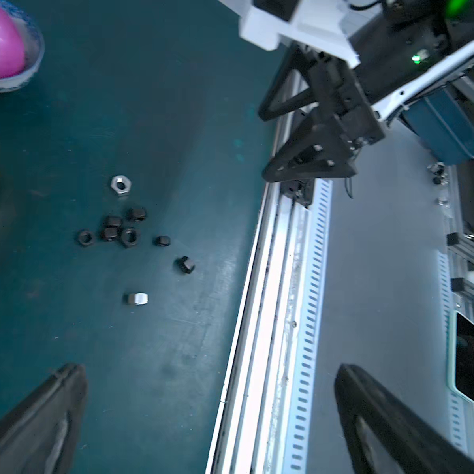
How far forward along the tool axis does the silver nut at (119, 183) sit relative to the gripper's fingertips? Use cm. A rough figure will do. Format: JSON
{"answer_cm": 29}
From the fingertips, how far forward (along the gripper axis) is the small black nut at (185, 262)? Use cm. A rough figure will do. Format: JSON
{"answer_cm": 24}
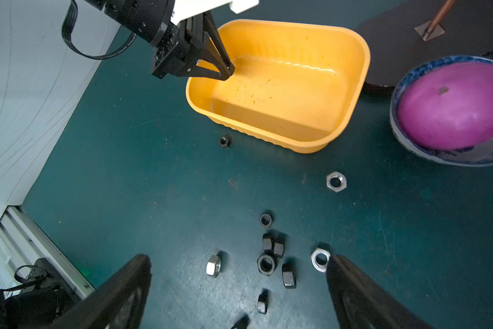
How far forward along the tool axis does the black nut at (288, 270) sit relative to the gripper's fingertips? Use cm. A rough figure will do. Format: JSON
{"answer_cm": 9}
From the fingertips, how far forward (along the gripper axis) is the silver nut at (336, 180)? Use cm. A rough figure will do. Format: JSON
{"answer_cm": 16}
